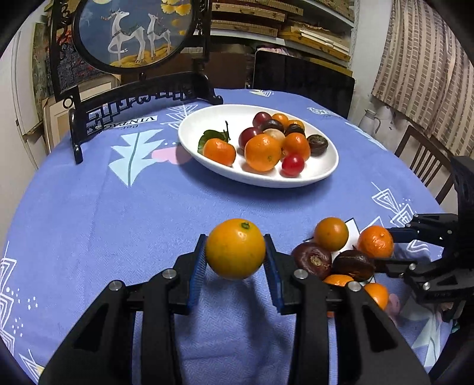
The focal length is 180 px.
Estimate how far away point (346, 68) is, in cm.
114.5
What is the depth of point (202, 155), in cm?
21.6
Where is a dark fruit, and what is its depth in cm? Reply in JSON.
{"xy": [311, 258], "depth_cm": 14.0}
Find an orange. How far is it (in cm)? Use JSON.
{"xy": [234, 250], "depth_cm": 9.3}
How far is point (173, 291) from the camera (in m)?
0.069
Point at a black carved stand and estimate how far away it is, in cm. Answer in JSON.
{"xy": [89, 115], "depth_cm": 26.7}
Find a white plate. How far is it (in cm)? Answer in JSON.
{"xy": [239, 116], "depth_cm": 35.2}
